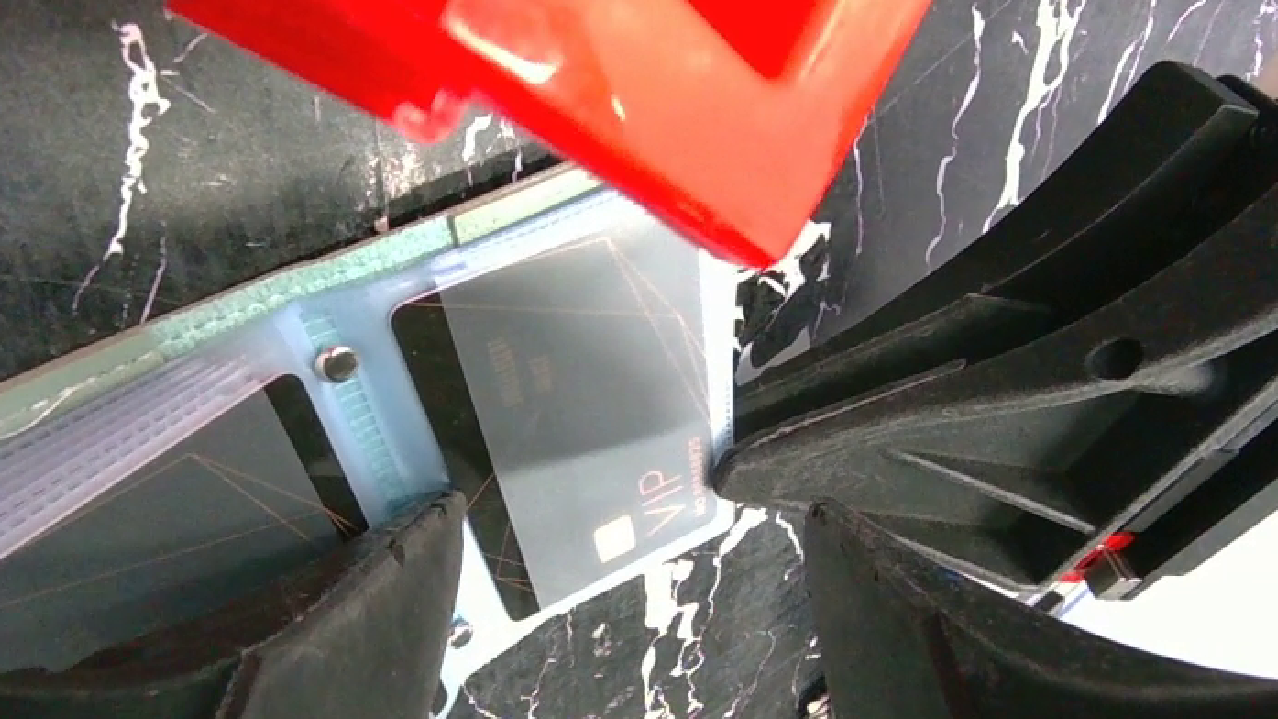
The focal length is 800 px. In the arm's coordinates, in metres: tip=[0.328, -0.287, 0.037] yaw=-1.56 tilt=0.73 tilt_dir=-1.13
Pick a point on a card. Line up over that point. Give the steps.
Card: pixel (583, 408)
Spot straight below the gripper: (576, 466)
Offset right in the picture ≈ 0.003 m
Offset up in the picture ≈ 0.014 m
Picture right, in the arm's axes = (cos(yaw), sin(yaw)) = (cos(-1.56), sin(-1.56)) = (0.011, -1.000)
Picture up, in the arm's axes = (-sin(yaw), cos(yaw)) = (1.000, 0.011)
Move = offset right × picture right + offset up × picture up = 0.003 × (0.011, -1.000) + 0.014 × (1.000, 0.011) = (0.014, -0.003) m
Goal = tip + move = (0.328, -0.287) + (0.014, -0.003) = (0.342, -0.290) m
Distance to move = √(0.014² + (-0.003)²) = 0.014 m
Lined up already (within 0.02 m)? 0.014 < 0.02, so yes
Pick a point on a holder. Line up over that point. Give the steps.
Holder: pixel (153, 453)
Spot straight below the gripper: (576, 466)
Offset right in the picture ≈ -0.068 m
Offset up in the picture ≈ 0.034 m
Picture right, in the arm's axes = (cos(yaw), sin(yaw)) = (cos(-1.56), sin(-1.56)) = (0.011, -1.000)
Picture up, in the arm's axes = (-sin(yaw), cos(yaw)) = (1.000, 0.011)
Move = offset right × picture right + offset up × picture up = -0.068 × (0.011, -1.000) + 0.034 × (1.000, 0.011) = (0.033, 0.068) m
Goal = tip + move = (0.328, -0.287) + (0.033, 0.068) = (0.361, -0.219) m
Distance to move = √(0.033² + 0.068²) = 0.076 m
Lined up already (within 0.02 m)? 0.076 ≥ 0.02, so no
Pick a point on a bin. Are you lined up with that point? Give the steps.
Bin: pixel (611, 59)
Spot straight below the gripper: (576, 466)
Offset right in the picture ≈ -0.043 m, ignoring height (the point only appears right of the landing spot because of the viewpoint)
Offset up in the picture ≈ 0.091 m
Picture right, in the arm's axes = (cos(yaw), sin(yaw)) = (cos(-1.56), sin(-1.56)) = (0.011, -1.000)
Picture up, in the arm's axes = (-sin(yaw), cos(yaw)) = (1.000, 0.011)
Move = offset right × picture right + offset up × picture up = -0.043 × (0.011, -1.000) + 0.091 × (1.000, 0.011) = (0.091, 0.044) m
Goal = tip + move = (0.328, -0.287) + (0.091, 0.044) = (0.419, -0.243) m
Distance to move = √(0.091² + 0.044²) = 0.101 m
Lined up (within 0.02 m)? 0.101 ≥ 0.02, so no
